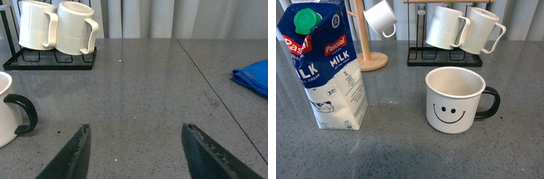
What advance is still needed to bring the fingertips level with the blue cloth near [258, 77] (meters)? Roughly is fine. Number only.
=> 0.28
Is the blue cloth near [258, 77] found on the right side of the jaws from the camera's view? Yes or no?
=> Yes.
